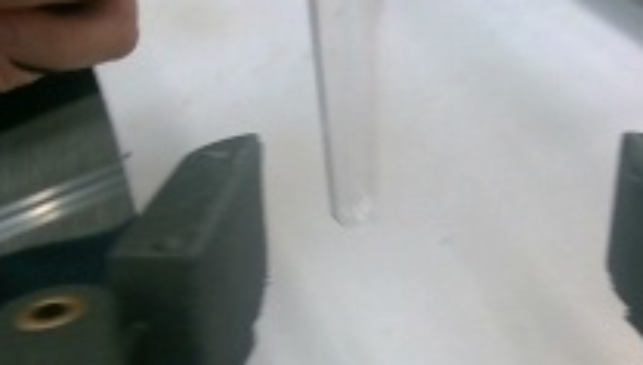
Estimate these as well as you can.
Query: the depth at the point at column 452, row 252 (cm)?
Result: about 24.8 centimetres
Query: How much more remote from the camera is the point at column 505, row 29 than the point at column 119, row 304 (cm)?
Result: about 26.5 centimetres
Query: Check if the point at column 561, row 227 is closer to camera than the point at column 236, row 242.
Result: nope
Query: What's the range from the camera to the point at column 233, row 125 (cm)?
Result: about 33.1 centimetres
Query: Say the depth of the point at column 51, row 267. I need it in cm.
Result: about 36.0 centimetres
